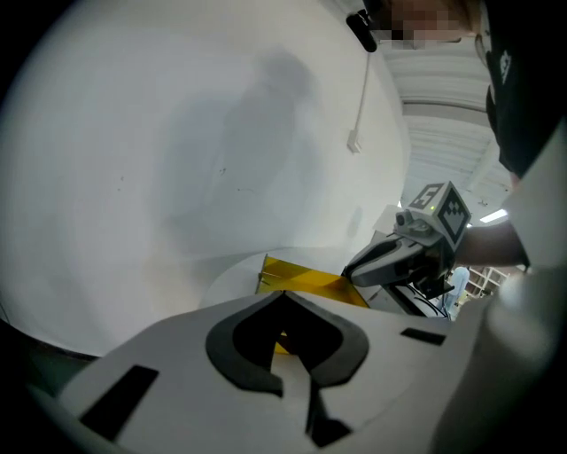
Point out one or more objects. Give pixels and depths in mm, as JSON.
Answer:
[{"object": "box", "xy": [301, 282], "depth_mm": 329}]

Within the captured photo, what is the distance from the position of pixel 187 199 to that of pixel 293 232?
0.397 m

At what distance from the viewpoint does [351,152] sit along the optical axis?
1.941 ft

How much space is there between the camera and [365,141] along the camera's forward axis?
640 mm

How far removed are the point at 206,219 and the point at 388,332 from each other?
0.397 metres

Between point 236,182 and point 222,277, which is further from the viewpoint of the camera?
point 236,182

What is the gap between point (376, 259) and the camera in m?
0.154

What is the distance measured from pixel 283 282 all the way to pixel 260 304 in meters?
0.248

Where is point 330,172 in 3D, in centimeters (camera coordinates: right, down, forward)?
(21.3, -23.9, 55.1)

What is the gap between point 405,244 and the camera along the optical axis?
0.144 m

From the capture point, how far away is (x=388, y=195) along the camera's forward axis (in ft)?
3.999

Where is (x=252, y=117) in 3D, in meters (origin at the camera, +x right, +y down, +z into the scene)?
(-0.080, -0.301, 0.304)

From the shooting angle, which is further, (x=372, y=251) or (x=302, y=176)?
(x=302, y=176)

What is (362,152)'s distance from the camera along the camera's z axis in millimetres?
657

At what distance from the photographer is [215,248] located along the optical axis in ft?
1.248

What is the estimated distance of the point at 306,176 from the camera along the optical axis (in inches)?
19.11

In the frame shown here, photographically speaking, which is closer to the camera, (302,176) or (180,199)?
(180,199)

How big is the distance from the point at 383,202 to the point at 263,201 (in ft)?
4.388
